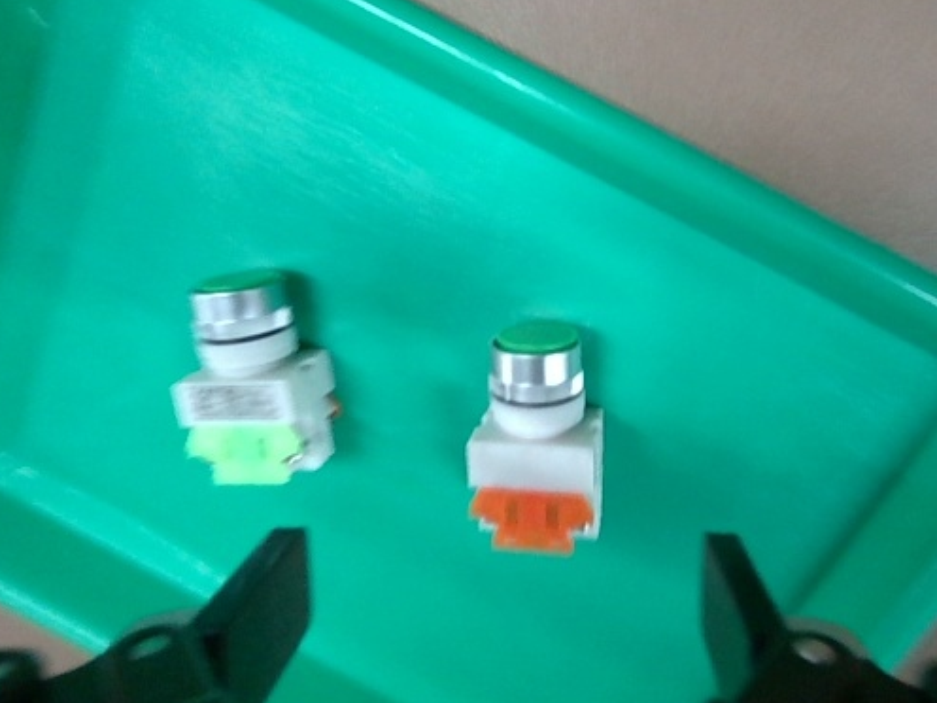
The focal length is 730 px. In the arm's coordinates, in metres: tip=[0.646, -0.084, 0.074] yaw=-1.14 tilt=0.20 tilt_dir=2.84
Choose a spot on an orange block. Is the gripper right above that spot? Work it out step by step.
Orange block: at (535, 522)
Spot straight below the gripper: (537, 485)
Gap right in the picture ≈ -0.001 m
Gap up in the picture ≈ -0.012 m
Picture right, in the arm's axes = (cos(yaw), sin(yaw)) = (cos(-1.14), sin(-1.14)) = (0.418, -0.909)
Picture up, in the arm's axes = (-sin(yaw), cos(yaw)) = (0.909, 0.418)
Move = gap right * picture right + gap up * picture up = -0.001 * (0.418, -0.909) + (-0.012) * (0.909, 0.418) = (-0.011, -0.004) m
Target = tip + move = (0.646, -0.084) + (-0.011, -0.004) = (0.635, -0.088) m
Distance to move = sqrt((-0.011)^2 + (-0.004)^2) = 0.012 m
Lined up (within 0.02 m)? 0.012 < 0.02, so yes
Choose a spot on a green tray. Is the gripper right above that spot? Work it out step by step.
Green tray: at (187, 99)
Spot straight below the gripper: (537, 485)
Gap right in the picture ≈ -0.110 m
Gap up in the picture ≈ 0.110 m
Picture right, in the arm's axes = (cos(yaw), sin(yaw)) = (cos(-1.14), sin(-1.14)) = (0.418, -0.909)
Picture up, in the arm's axes = (-sin(yaw), cos(yaw)) = (0.909, 0.418)
Move = gap right * picture right + gap up * picture up = -0.110 * (0.418, -0.909) + 0.110 * (0.909, 0.418) = (0.054, 0.146) m
Target = tip + move = (0.646, -0.084) + (0.054, 0.146) = (0.700, 0.062) m
Distance to move = sqrt(0.054^2 + 0.146^2) = 0.156 m
Lined up (within 0.02 m)? 0.156 >= 0.02, so no
